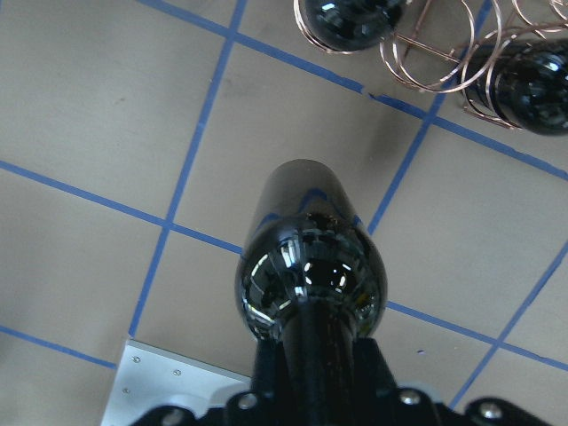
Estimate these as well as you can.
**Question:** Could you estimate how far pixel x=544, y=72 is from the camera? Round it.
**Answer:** 29 cm.

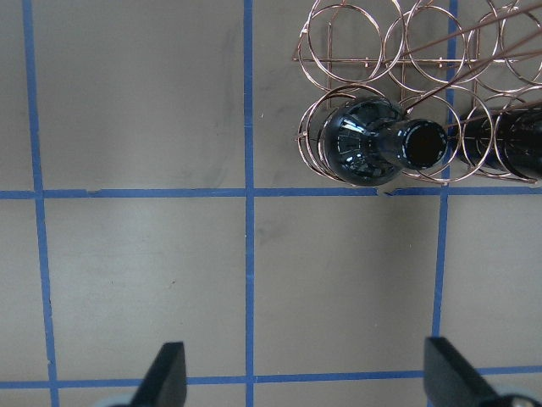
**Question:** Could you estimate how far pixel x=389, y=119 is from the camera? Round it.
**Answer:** 28 cm.

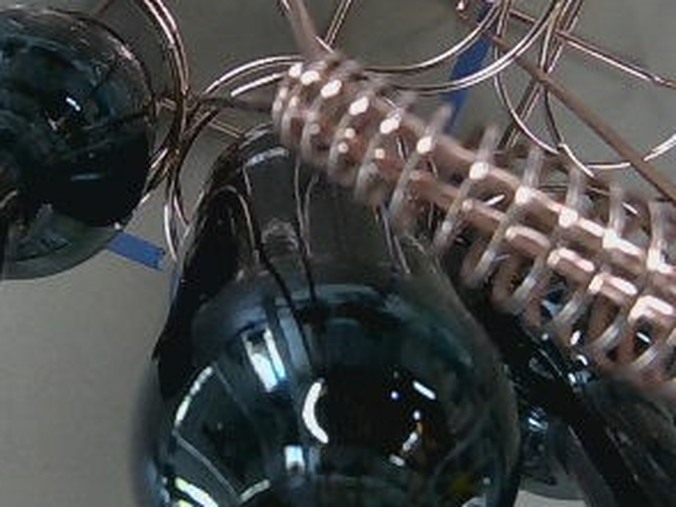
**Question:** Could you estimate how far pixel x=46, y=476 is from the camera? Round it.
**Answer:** 47 cm.

